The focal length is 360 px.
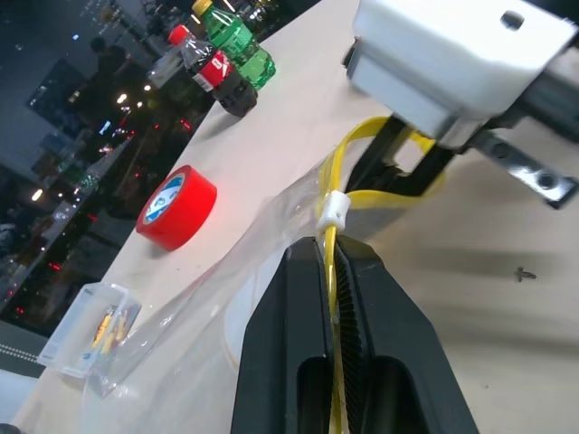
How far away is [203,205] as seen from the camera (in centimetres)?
43.6

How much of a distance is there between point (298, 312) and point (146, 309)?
1.261 ft

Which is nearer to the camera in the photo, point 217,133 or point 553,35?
point 553,35

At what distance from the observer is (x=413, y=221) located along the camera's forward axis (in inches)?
8.42

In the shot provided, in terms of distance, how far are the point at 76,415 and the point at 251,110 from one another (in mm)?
451

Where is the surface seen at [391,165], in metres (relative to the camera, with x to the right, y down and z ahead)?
(0.051, -0.028, 0.180)

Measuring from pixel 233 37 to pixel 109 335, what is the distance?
44.1cm

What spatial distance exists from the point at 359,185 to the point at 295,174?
17.3cm

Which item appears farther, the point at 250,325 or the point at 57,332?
the point at 57,332

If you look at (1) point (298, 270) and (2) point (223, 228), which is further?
(2) point (223, 228)

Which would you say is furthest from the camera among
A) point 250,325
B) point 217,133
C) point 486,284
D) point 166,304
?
point 217,133

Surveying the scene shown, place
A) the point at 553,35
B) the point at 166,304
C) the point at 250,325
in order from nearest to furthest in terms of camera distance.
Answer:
the point at 250,325
the point at 553,35
the point at 166,304

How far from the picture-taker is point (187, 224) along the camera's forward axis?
1.407ft

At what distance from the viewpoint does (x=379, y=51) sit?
10.3 cm

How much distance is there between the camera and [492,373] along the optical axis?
0.470 ft

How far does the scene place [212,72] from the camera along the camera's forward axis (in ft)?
1.65

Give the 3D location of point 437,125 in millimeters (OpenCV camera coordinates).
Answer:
(44, -28, 106)

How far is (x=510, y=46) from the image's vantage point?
3.37 inches

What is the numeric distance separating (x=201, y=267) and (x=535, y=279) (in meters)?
0.30

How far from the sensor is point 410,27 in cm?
9.3

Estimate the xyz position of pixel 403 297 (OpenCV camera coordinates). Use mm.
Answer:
(22, 15, 68)

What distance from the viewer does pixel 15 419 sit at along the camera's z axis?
0.46 meters
